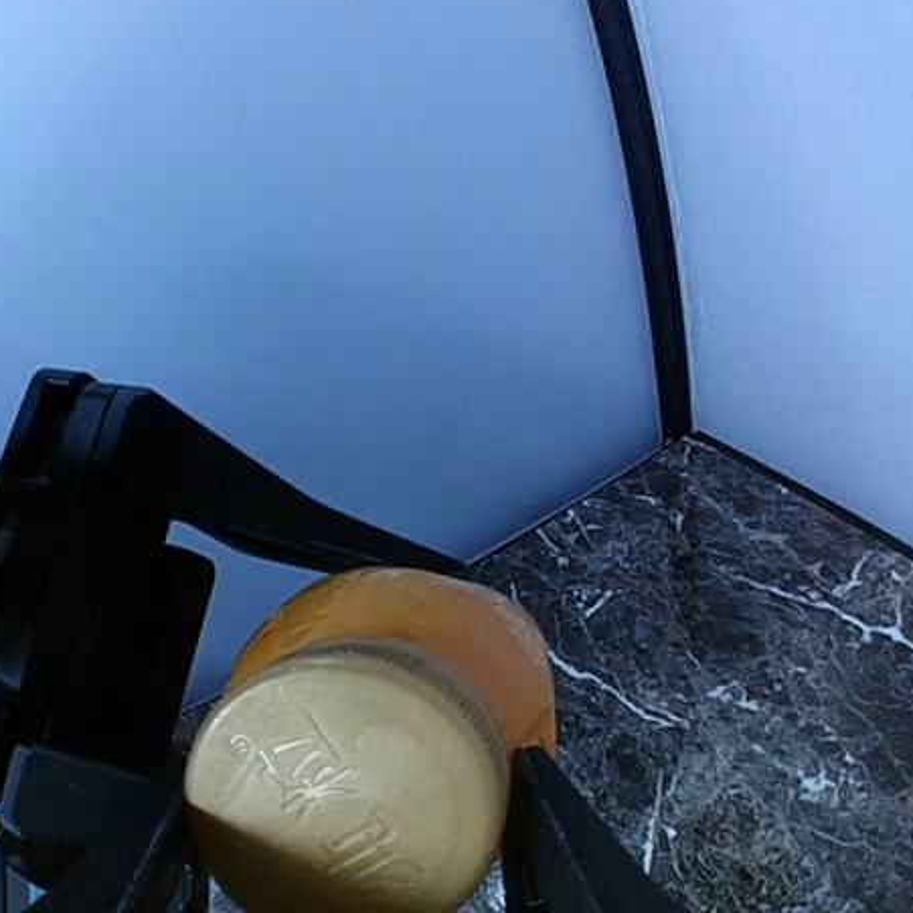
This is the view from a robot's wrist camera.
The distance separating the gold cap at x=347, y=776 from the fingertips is 2.3 cm.
